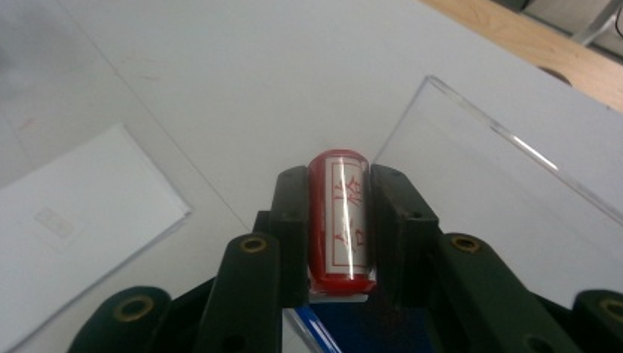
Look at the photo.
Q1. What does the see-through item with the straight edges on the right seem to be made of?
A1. Clear plastic or glass

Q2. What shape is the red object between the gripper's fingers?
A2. It is a short cylinder with rounded edges.

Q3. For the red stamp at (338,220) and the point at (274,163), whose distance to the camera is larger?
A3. The point at (274,163), I'd say.

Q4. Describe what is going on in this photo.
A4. A dark gripper is holding a small red object with a white label and red writing over a pale tabletop. A white rectangular item lies on the left, a clear panel is on the right, and something blue is partly visible beneath the gripper.

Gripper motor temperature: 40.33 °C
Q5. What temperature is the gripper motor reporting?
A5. 40.33 °C

